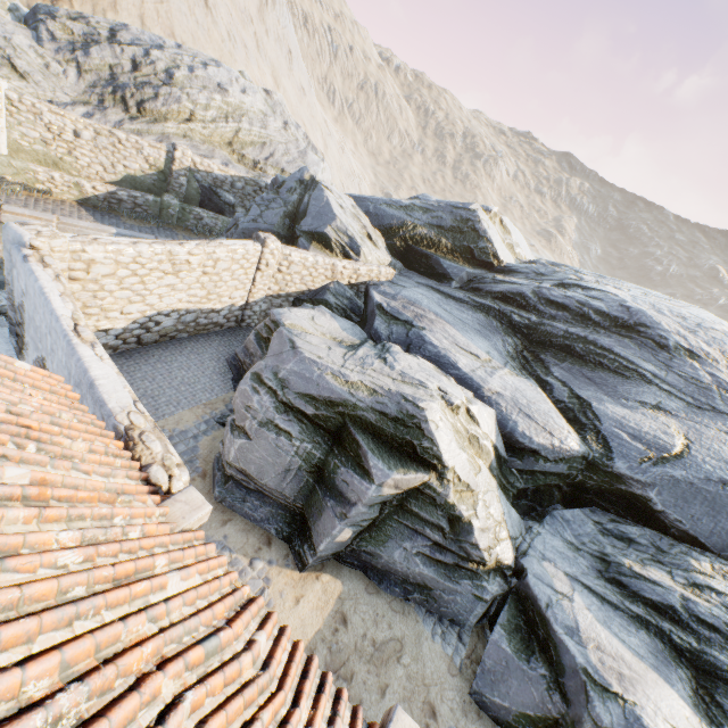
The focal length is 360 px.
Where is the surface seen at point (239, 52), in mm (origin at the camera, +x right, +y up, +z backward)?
(-17569, 43883, -51344)

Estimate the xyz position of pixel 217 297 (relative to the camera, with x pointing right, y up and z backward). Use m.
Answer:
(-4.47, 2.04, -11.14)

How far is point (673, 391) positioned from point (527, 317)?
5015 mm

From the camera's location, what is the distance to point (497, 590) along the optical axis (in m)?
7.43

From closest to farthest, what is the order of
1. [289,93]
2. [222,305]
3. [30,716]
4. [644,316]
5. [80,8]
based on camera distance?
[30,716], [222,305], [644,316], [80,8], [289,93]

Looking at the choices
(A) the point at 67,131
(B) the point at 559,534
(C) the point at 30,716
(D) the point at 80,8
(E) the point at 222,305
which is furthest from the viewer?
(D) the point at 80,8

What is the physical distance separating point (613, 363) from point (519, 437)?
594 centimetres

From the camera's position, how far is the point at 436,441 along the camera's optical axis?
702cm

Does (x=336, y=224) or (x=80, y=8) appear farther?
(x=80, y=8)

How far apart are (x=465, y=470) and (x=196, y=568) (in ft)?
18.2

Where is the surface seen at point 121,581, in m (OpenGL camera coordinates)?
(-1.65, -1.48, -2.48)

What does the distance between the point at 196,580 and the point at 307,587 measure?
4375 mm

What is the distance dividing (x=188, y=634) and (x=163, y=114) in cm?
2448

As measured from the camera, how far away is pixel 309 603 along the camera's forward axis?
21.9 feet

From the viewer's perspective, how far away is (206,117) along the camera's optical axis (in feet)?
68.6

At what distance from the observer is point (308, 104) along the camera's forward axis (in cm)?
7162

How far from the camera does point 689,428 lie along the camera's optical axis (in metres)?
10.0

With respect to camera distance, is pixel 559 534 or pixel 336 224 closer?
pixel 559 534

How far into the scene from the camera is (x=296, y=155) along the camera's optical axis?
24.7 metres

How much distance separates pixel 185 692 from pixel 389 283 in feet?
47.5

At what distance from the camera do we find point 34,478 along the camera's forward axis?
270 centimetres

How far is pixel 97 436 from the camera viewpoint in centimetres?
396

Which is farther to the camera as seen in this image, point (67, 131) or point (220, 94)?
point (220, 94)
